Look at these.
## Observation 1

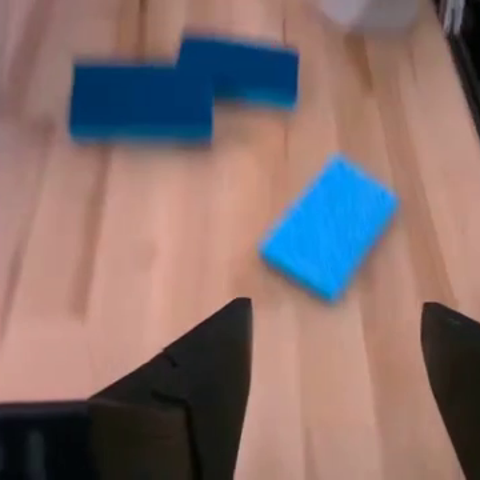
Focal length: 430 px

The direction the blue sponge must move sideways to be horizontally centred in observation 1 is left.
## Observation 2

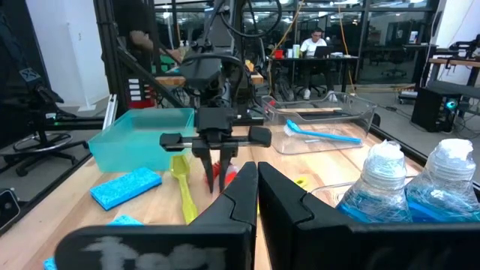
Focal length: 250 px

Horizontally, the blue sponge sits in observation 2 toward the left.
